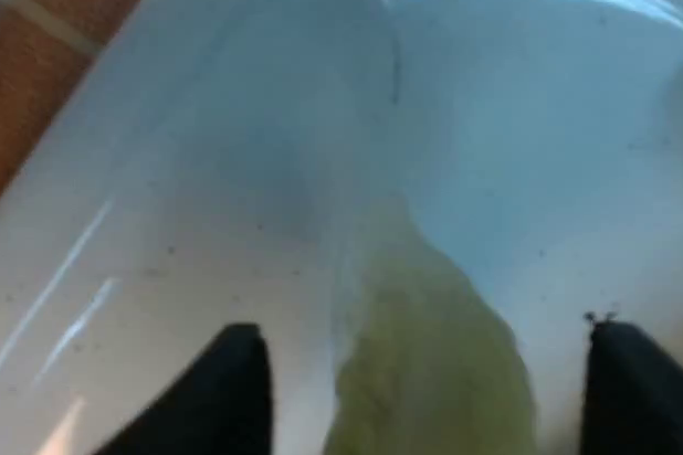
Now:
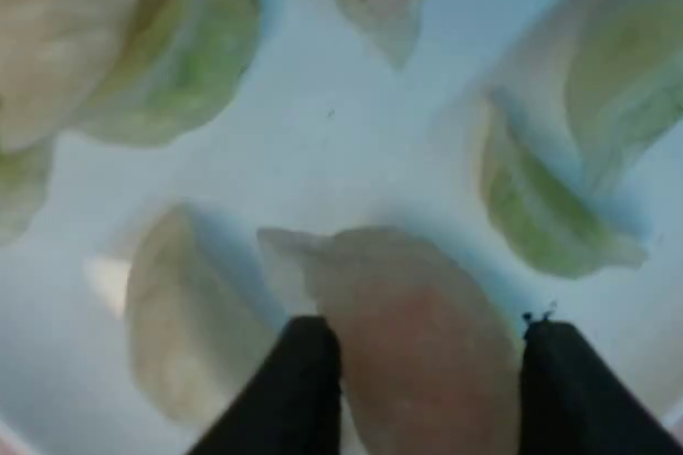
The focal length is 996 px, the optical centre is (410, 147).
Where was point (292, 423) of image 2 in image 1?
on the gripper
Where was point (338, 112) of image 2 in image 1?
out of view
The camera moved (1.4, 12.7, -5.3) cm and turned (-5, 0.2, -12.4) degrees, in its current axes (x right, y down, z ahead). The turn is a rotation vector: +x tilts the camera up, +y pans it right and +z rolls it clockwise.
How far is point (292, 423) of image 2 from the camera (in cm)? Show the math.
In image 1: it moves with the camera, so can't triangulate
Depth ≈ 9.0 cm
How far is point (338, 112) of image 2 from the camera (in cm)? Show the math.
In image 1: out of view, so can't triangulate
Depth ≈ 21.3 cm
